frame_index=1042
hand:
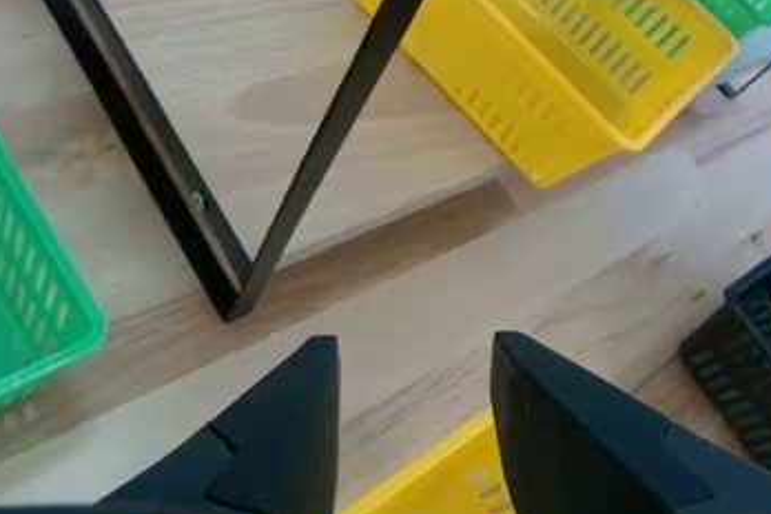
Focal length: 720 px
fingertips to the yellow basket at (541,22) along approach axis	303 millimeters
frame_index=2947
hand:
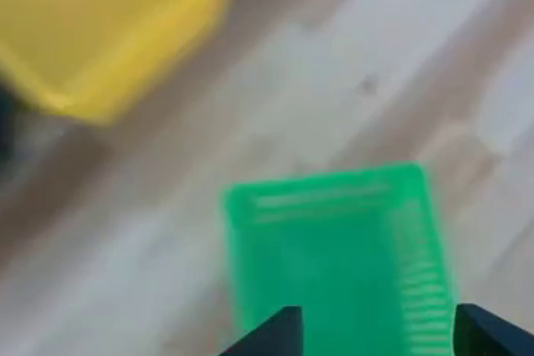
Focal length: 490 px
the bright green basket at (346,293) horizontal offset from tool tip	3 millimeters to the left
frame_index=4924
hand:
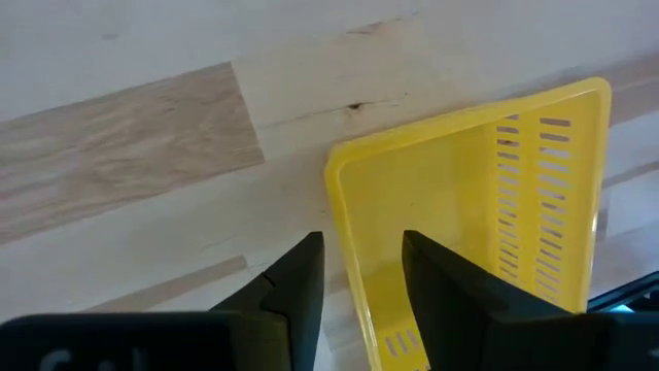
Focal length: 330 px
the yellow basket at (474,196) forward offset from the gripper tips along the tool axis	87 millimeters
